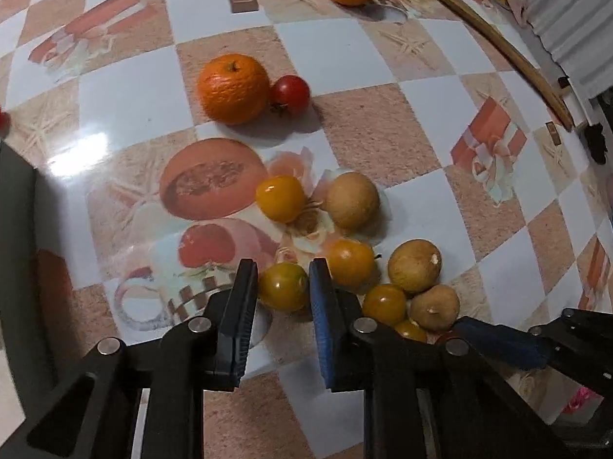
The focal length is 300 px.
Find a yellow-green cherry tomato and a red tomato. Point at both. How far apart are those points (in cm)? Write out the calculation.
Yellow-green cherry tomato: pixel (283, 286), depth ≈ 11.4 cm
Red tomato: pixel (291, 94), depth ≈ 14.4 cm
Gap across the image ≈ 8.6 cm
Depth gap = 14.4 - 11.4 = 3.0 cm
Total distance = sqrt(gap across the image^2 + depth gap^2) = sqrt(8.6^2 + 3.0^2) = 9.1 cm
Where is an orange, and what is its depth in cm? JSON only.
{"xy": [234, 89], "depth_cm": 12.8}
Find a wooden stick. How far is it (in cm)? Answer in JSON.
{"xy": [466, 13], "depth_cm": 21.7}
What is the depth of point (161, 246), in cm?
13.0
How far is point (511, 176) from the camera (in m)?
0.177
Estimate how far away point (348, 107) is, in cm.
16.8
